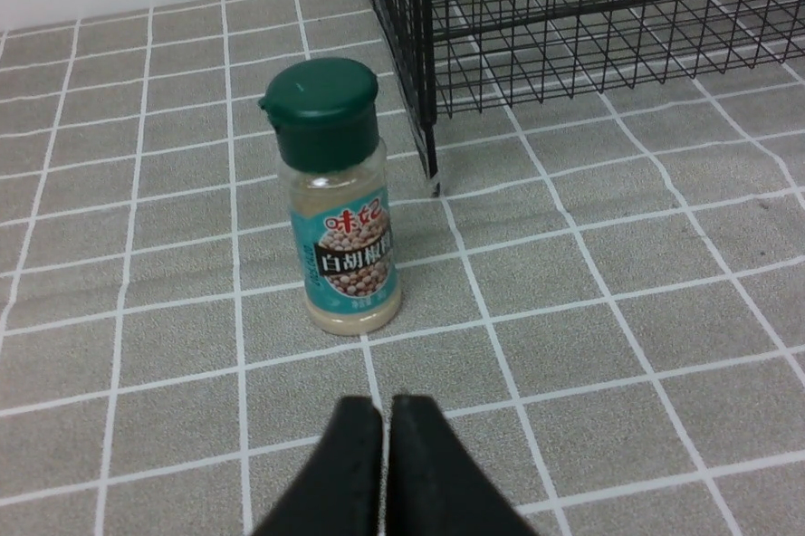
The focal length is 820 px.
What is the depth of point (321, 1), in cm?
52.8
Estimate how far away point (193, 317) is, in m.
0.332
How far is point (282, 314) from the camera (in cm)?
32.8
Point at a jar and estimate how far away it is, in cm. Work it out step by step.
Position in the image: (318, 100)
Edges: (289, 203), (386, 190)
Size in the image = √((386 − 289)² + (203 − 190)²) = 98 px
True size ≈ 3.3 cm
Distance from the camera = focal length × true size / size in the image = 820 × 3.3 / 98 = 27.6 cm
